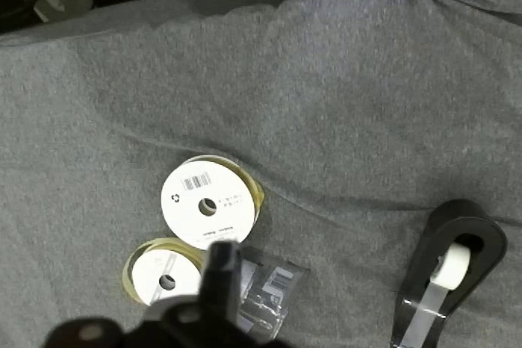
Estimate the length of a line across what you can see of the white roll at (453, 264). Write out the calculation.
Actual span ≈ 4.3 cm
Edges: (442, 286), (464, 246)
Apparent span = √((464 − 442)² + (286 − 246)²) = 46 px
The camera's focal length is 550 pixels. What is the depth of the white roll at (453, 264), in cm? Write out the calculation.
Depth = focal length × actual span / apparent span = 550 × 4.3 / 46 = 51.4 cm
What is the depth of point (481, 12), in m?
0.471
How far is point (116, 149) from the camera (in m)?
0.583
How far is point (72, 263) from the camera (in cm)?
65.5
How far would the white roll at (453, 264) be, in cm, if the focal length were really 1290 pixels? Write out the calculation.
Depth = focal length × actual span / apparent span = 1290 × 4.3 / 46 = 120.6 cm
